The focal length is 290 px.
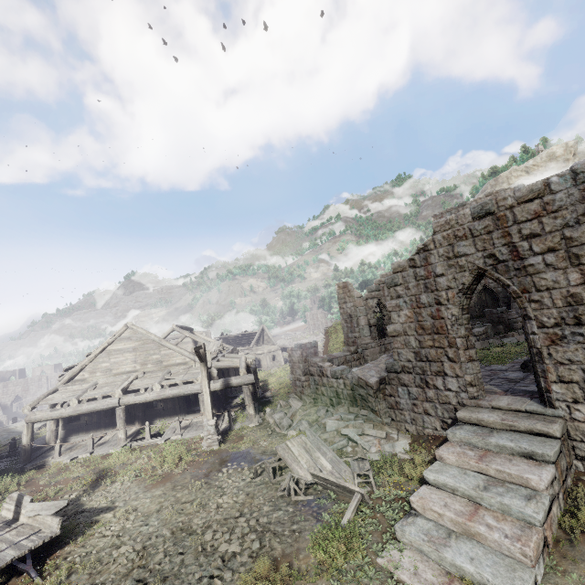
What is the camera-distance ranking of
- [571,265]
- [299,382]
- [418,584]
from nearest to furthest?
[418,584] → [571,265] → [299,382]

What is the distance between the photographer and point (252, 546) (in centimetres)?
695

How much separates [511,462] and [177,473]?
1108 centimetres

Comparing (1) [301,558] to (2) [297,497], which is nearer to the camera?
(1) [301,558]

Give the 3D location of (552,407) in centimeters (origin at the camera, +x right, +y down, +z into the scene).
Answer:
(680, 300, 764)

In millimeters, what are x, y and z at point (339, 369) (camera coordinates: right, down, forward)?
(2264, 3715, 14070)

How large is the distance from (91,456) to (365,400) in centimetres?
1356

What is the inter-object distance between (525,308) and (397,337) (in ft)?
13.8

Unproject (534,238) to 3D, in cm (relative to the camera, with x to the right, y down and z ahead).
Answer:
(640, -144, 774)

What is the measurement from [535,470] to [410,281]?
20.1 ft

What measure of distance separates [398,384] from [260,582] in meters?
7.58

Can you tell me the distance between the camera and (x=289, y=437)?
13.3 metres

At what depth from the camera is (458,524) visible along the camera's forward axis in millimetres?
6129

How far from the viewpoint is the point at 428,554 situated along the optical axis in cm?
594

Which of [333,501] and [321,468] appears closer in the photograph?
[333,501]

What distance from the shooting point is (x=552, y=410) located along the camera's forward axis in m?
7.60

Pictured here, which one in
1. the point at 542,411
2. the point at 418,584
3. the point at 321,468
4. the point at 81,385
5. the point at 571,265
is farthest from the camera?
the point at 81,385

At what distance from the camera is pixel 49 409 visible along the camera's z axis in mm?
15148

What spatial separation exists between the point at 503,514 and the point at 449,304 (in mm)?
5536

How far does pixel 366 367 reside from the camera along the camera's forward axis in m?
12.6

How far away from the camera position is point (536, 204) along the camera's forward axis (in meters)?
7.66

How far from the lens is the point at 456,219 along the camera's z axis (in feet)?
30.4

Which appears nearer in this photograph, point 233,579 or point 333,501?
point 233,579
